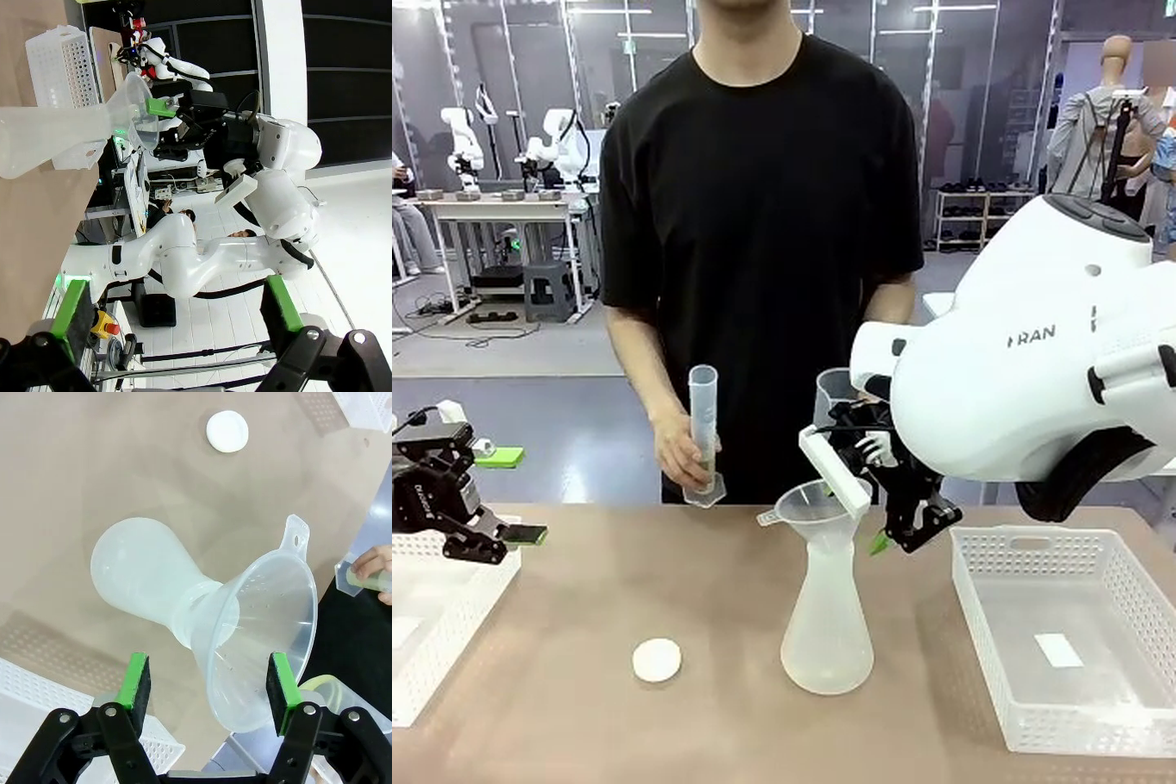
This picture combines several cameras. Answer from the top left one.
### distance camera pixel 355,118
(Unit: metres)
~4.897 metres

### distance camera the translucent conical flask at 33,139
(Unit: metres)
~0.366 metres

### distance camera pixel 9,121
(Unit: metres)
~0.359 metres

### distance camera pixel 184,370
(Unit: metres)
~0.878 metres

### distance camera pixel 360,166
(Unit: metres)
~5.295 metres

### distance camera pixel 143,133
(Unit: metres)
~0.408 metres

